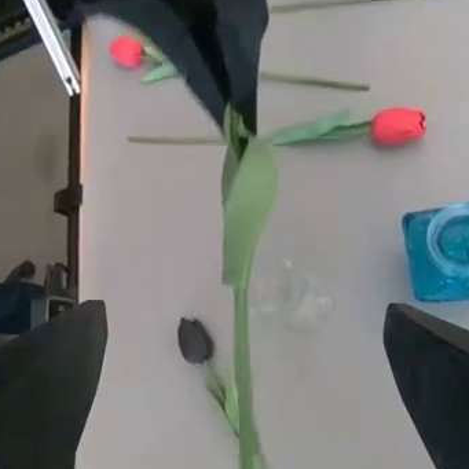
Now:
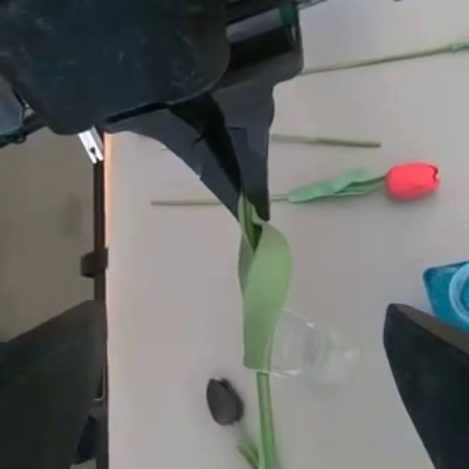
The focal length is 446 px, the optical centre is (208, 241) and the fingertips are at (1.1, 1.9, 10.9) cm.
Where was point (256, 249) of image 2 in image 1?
[240, 163]
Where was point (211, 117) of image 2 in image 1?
[199, 14]
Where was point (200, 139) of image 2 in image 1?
[186, 34]
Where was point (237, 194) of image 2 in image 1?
[223, 103]
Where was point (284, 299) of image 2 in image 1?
[266, 217]
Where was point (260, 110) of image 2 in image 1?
[254, 9]
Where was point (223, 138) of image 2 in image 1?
[212, 40]
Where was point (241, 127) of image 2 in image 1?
[233, 26]
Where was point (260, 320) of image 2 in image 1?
[241, 237]
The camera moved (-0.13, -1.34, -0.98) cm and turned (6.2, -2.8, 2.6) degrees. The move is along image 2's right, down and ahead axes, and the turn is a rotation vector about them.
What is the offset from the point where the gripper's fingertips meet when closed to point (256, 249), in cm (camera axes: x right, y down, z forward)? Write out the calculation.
Same point in image 1: (240, 163)
Lens distortion: small
Corrected for the turn = (240, 163) rotated by (-6.2, 2.8, -2.6) degrees = (259, 210)
Disparity in y = 210 - 249 = -39 px
Pixels from centre = 210 - 241 = -31 px
Depth = (focal length * move down - pixels from centre * move ahead) / disparity = (446 * (-1.34) - (-31) * (-0.98)) / (-39) = (-597.64 - 30.38) / (-39) = -628.02 / (-39) = 16.1 cm
Right of the camera = (x - centre x) * depth / focal length = (256 - 208) * 16.1 / 446 = 1.7 cm
Down from the camera = (y - centre y) * depth / focal length = (249 - 241) * 16.1 / 446 = 0.3 cm
Offset = (right, down, depth) - fingertips = (1.7, 0.3, 16.1) - (1.1, 1.9, 10.9) = (0.6, -1.6, 5.2) cm
Between the fingers? no
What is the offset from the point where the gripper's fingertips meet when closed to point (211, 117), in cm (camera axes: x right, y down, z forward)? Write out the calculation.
Same point in image 1: (199, 14)
Lens distortion: small
Corrected for the turn = (199, 14) rotated by (-6.2, 2.8, -2.6) degrees = (212, 72)
Disparity in y = 72 - 117 = -45 px
Pixels from centre = 72 - 241 = -169 px
Depth = (focal length * move down - pixels from centre * move ahead) / disparity = (446 * (-1.34) - (-169) * (-0.98)) / (-45) = (-597.64 - 165.62) / (-45) = -763.26 / (-45) = 17.0 cm
Right of the camera = (x - centre x) * depth / focal length = (211 - 208) * 17.0 / 446 = 0.1 cm
Down from the camera = (y - centre y) * depth / focal length = (117 - 241) * 17.0 / 446 = -4.7 cm
Offset = (right, down, depth) - fingertips = (0.1, -4.7, 17.0) - (1.1, 1.9, 10.9) = (-1.0, -6.6, 6.1) cm
Between the fingers? no
